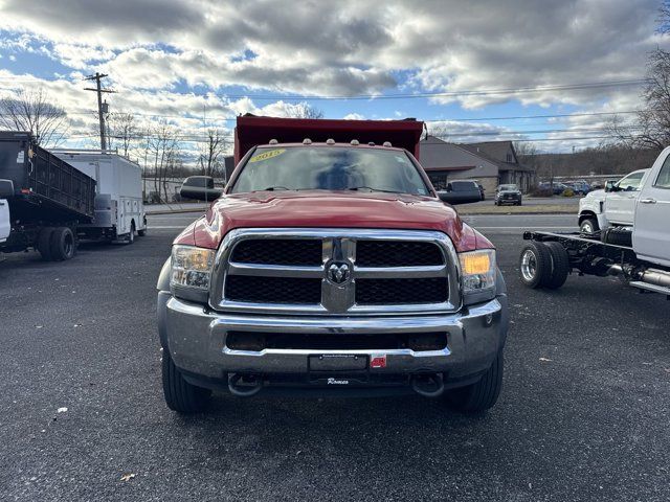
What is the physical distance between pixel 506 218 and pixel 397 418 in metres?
21.2

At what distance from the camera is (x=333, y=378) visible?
2508 millimetres

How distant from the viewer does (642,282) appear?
559cm

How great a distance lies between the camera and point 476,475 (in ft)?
8.48

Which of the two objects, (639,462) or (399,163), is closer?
(639,462)

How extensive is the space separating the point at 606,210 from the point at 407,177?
341 inches

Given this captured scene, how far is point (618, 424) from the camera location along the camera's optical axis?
3.17 m

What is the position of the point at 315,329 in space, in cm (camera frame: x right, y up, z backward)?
(-10, -42, -246)

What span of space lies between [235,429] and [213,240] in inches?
51.5

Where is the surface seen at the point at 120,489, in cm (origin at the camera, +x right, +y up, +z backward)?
(-112, -125, -245)

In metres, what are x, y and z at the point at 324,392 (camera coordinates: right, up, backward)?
(-0.06, -0.78, -2.57)

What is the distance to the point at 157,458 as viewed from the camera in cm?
273

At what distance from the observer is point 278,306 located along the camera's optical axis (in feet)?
8.31

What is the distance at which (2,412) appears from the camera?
329 cm

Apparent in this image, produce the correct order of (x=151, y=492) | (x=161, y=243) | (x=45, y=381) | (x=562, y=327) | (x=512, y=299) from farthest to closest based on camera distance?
(x=161, y=243) → (x=512, y=299) → (x=562, y=327) → (x=45, y=381) → (x=151, y=492)

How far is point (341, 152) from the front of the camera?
433 cm

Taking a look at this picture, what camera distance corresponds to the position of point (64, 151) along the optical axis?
13.5 meters

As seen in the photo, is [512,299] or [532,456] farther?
[512,299]

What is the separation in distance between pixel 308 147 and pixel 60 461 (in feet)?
10.1

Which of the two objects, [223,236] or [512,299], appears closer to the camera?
[223,236]

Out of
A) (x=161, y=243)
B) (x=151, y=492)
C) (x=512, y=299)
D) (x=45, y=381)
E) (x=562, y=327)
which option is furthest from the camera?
(x=161, y=243)

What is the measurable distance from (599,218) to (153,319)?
33.9 feet

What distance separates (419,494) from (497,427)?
946mm
